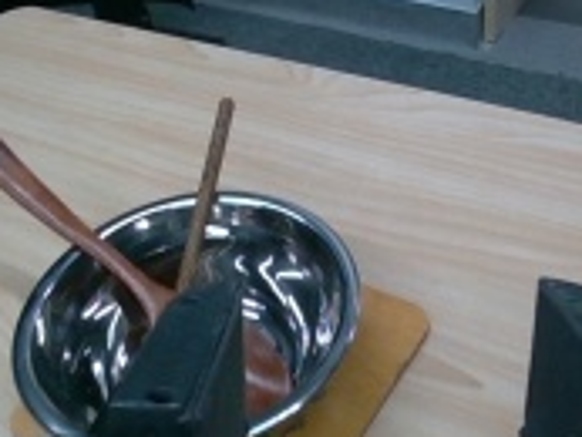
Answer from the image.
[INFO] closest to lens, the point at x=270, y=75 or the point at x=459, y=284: The point at x=459, y=284
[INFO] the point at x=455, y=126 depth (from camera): 425 millimeters
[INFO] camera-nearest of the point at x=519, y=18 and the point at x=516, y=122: The point at x=516, y=122
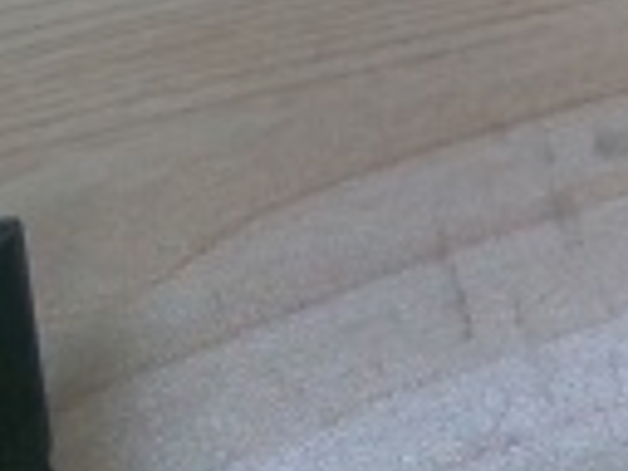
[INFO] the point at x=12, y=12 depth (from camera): 124 millimeters
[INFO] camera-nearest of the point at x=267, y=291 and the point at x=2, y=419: The point at x=2, y=419
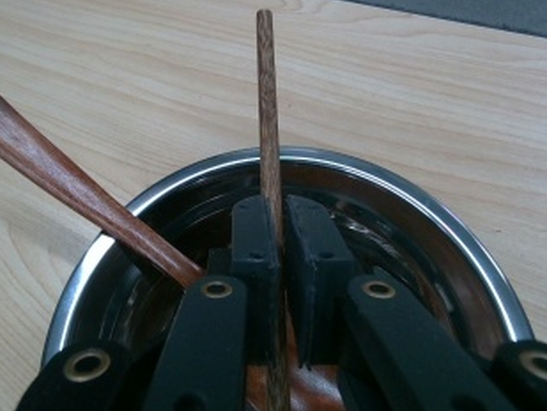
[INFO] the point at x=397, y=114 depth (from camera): 215 millimeters
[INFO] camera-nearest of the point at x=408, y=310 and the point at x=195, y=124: The point at x=408, y=310
